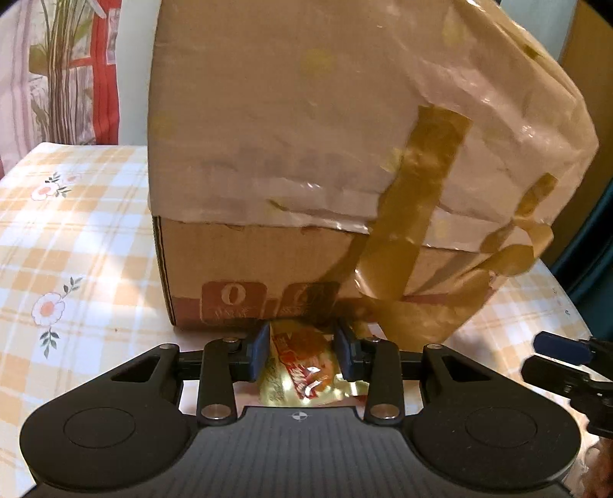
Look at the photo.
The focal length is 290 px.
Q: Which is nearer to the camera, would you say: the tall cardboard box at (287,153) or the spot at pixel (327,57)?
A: The spot at pixel (327,57)
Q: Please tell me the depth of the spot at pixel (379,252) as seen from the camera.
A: 5.5 in
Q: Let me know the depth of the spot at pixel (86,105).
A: 16.2 in
